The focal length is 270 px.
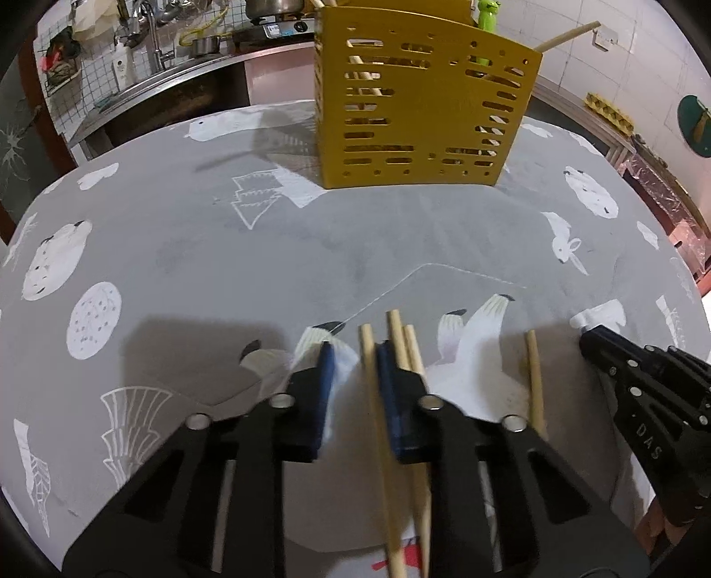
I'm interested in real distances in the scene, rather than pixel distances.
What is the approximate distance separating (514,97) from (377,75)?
103 mm

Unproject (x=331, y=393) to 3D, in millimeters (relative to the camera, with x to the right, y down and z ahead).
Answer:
(-11, 49, 116)

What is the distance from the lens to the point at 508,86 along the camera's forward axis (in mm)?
132

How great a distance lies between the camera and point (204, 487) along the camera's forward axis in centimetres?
4.7

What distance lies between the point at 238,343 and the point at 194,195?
0.431 ft

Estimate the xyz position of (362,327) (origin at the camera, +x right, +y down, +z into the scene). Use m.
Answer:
(0.004, 0.021, 0.133)

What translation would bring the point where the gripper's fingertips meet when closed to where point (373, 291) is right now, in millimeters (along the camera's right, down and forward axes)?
(10, -30, 14)

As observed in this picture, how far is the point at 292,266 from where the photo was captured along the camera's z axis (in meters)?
0.150

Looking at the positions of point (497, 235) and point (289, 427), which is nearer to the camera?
point (289, 427)

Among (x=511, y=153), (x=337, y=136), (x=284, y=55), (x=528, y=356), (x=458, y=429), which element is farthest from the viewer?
(x=284, y=55)

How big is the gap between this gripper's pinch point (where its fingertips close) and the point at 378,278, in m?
0.044

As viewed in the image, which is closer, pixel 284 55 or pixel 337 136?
pixel 337 136

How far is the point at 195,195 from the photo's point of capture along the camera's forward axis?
17.9cm

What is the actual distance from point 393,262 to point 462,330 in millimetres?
54

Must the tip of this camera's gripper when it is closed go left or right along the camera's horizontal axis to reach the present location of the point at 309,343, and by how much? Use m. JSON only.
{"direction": "left", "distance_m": 0.021}

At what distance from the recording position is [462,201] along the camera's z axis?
19.1 cm

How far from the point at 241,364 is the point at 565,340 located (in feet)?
0.608

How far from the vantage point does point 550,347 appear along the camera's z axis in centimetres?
12.9

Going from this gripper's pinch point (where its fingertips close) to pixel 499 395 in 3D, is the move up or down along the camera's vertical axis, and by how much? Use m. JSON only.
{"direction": "down", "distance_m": 0.021}

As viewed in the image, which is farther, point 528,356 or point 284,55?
point 284,55

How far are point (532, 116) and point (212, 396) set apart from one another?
137.6 cm

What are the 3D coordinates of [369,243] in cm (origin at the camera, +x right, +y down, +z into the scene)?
(0.9, -2.3, 16.2)

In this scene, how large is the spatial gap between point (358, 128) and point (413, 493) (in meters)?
0.200

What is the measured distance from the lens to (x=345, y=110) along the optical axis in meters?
0.143

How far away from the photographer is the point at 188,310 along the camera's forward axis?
0.430 feet

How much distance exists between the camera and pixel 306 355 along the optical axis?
0.124 m

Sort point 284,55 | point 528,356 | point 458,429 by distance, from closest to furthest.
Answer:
point 458,429
point 528,356
point 284,55
